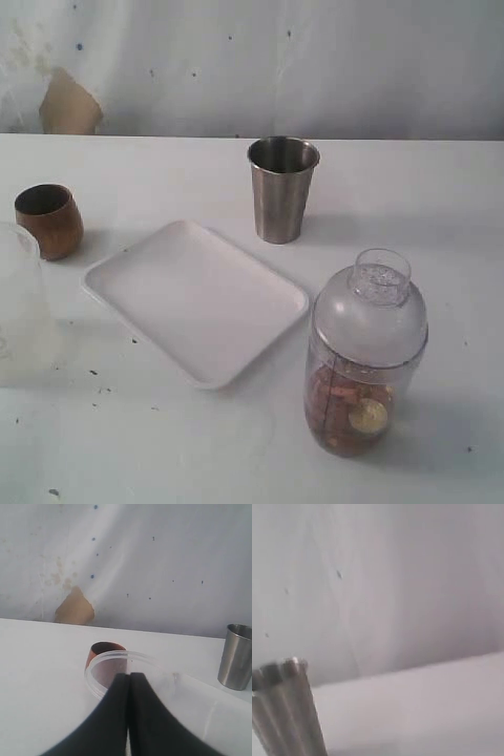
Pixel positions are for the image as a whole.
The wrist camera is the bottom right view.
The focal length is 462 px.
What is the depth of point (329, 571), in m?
0.828
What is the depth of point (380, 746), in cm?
59.8
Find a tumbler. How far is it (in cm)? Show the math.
Pixel: (281, 734)
Endpoints: (254, 730), (317, 716)
Apparent size = sqrt((317 - 254)^2 + (730 - 716)^2) = 65 px
True size: about 7.3 cm
Depth = focal length * true size / apparent size = 462 * 7.3 / 65 = 51.9 cm
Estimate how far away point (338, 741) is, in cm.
64.0
